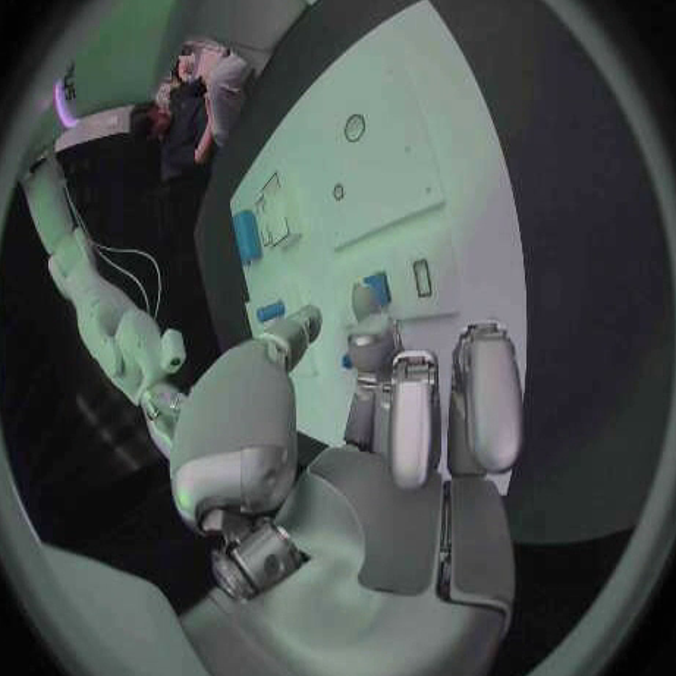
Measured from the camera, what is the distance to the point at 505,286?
11.4 cm

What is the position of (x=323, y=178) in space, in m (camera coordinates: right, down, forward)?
(-0.015, -0.128, 0.176)

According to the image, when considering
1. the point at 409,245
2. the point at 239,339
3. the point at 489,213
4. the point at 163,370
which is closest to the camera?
the point at 489,213

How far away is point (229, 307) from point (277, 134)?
309 millimetres

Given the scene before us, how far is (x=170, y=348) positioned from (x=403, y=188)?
1.047ft

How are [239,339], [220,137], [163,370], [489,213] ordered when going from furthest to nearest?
[220,137], [239,339], [163,370], [489,213]

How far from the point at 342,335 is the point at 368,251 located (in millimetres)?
80

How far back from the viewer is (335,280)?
0.21 m

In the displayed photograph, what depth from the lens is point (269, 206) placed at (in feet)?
0.71

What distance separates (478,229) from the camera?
4.53 inches

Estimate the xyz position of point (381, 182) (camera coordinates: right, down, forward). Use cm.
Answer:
(3.6, -10.2, 14.3)

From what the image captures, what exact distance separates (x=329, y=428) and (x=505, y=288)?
26.1 cm

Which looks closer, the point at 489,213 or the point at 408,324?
the point at 489,213

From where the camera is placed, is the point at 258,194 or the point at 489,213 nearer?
the point at 489,213

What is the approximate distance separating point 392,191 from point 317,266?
105 mm

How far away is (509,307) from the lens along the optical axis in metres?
0.12

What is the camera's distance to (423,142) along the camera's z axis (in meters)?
0.12

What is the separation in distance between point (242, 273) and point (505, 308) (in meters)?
0.38

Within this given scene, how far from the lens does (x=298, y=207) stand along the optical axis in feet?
0.68

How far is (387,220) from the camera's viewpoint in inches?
5.92

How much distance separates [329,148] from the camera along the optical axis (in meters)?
0.16

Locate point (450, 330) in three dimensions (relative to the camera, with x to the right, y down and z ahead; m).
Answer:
(0.093, -0.005, 0.149)

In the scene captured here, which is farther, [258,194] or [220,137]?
[220,137]
